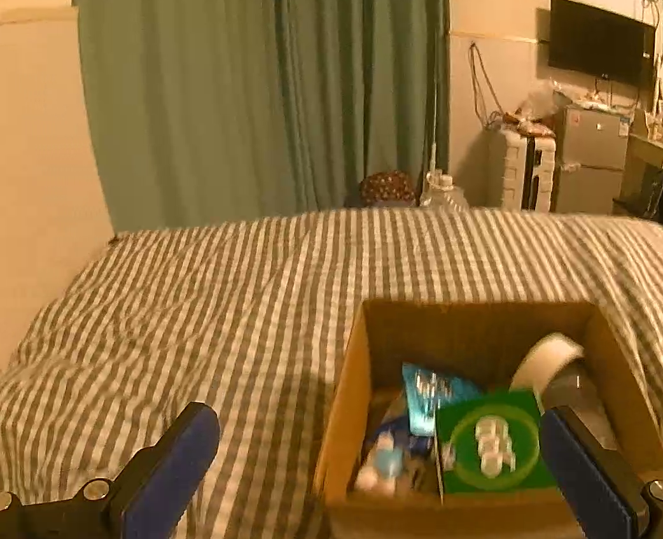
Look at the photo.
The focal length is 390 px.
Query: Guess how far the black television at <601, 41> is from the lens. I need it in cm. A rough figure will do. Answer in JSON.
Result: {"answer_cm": 155}
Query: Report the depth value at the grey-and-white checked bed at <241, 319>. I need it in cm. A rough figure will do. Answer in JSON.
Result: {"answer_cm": 47}
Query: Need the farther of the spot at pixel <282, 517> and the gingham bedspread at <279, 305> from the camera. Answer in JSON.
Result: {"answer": "gingham bedspread at <279, 305>"}
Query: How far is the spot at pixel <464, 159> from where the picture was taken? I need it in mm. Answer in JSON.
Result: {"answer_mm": 2124}
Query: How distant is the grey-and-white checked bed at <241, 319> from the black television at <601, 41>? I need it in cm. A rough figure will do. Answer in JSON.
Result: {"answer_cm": 237}
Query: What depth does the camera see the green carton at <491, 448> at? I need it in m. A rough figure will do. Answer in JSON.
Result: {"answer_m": 0.22}
